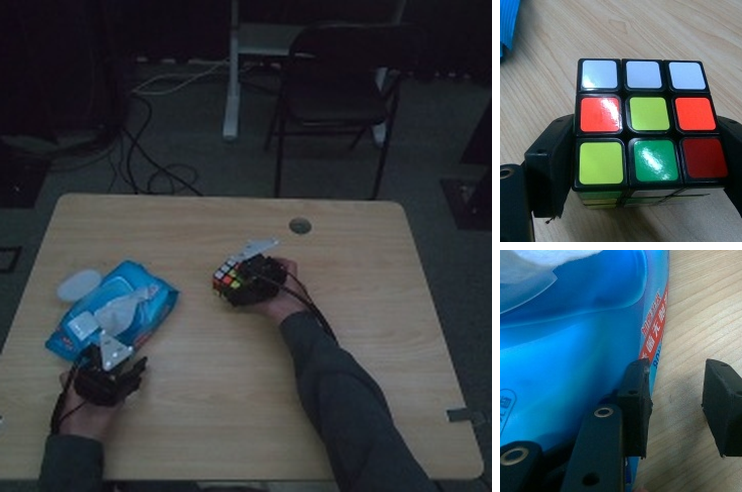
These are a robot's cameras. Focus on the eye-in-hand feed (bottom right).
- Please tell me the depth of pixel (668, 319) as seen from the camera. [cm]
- 13.8 cm, roughly.
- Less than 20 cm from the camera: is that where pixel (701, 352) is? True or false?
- True.
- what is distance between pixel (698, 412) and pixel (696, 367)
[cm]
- About 2.6 cm apart.
